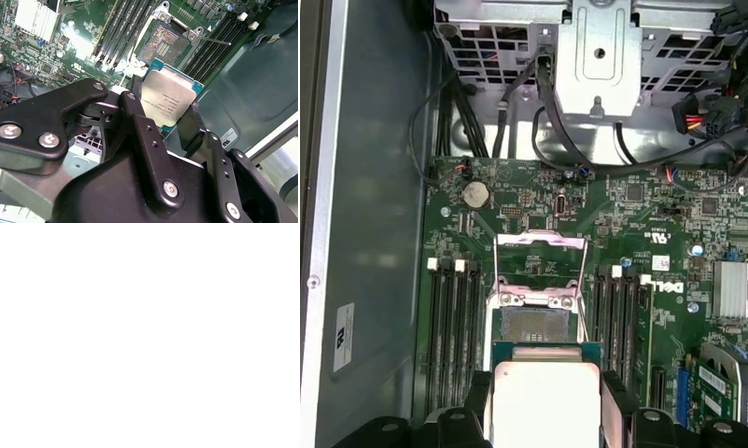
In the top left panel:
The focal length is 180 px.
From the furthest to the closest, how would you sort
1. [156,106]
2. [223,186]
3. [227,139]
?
[227,139] → [156,106] → [223,186]

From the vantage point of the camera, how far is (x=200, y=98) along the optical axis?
293 mm

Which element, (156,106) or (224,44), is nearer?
(156,106)

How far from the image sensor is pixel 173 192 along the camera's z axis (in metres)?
0.06

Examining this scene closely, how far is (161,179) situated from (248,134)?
0.15 meters

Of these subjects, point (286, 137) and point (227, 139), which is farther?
point (227, 139)

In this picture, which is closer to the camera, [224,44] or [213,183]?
[213,183]

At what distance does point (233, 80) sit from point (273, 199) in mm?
187

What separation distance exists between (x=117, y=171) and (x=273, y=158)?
359mm

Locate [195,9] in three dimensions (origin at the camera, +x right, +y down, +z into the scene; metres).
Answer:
(0.060, -0.128, 0.230)

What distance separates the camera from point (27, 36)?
0.810 feet

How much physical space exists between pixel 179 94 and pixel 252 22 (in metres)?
0.17

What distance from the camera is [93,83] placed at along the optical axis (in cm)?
10.5

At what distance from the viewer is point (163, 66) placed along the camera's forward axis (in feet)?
0.46

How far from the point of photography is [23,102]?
6.9 cm

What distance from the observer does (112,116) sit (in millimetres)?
108

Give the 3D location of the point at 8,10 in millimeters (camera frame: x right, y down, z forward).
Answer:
(-176, -126, 230)

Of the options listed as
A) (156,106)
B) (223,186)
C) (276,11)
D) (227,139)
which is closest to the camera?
(223,186)

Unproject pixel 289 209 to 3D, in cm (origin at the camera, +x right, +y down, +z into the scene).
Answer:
(6.5, 4.6, 8.5)

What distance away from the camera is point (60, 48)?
253 millimetres

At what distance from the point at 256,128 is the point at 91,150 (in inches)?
7.94

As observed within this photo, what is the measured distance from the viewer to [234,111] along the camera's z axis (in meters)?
0.21

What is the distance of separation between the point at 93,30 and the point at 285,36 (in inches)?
9.01
